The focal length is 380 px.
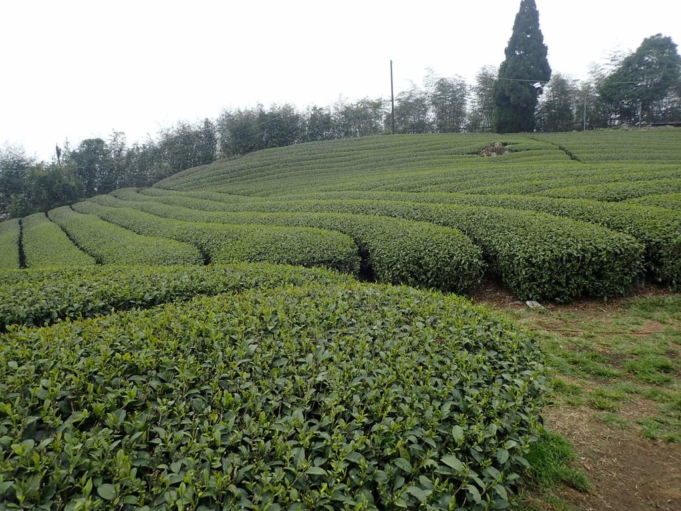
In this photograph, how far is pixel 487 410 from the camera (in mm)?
2303

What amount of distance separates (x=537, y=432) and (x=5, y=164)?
49.4 metres

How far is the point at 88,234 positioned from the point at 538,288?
1692 centimetres

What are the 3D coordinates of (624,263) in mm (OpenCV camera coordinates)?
(4756, 128, 6367)

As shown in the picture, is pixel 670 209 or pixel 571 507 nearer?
pixel 571 507

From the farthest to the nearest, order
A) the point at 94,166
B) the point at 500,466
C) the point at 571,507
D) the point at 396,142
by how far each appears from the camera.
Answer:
1. the point at 94,166
2. the point at 396,142
3. the point at 571,507
4. the point at 500,466

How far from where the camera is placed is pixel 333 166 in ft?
95.8

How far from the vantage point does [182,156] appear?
45.1m

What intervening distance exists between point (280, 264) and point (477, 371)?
4657mm

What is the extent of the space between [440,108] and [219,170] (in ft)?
88.4

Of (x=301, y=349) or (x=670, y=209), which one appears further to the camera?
(x=670, y=209)

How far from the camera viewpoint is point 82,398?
2.12 metres

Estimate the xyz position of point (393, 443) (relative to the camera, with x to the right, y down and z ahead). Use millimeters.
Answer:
(272, 966, 1958)

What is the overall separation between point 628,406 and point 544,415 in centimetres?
87

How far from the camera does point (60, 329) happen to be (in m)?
3.24

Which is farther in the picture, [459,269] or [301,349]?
[459,269]

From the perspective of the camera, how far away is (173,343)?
9.09 feet

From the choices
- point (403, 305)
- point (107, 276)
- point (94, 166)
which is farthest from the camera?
point (94, 166)

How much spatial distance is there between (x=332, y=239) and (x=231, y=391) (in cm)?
620

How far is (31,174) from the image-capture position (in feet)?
113

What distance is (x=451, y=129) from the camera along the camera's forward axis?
45.1 m

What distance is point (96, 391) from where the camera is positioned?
2.27 metres

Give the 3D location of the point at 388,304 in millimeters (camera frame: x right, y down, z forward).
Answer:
(477, 490, 3818)
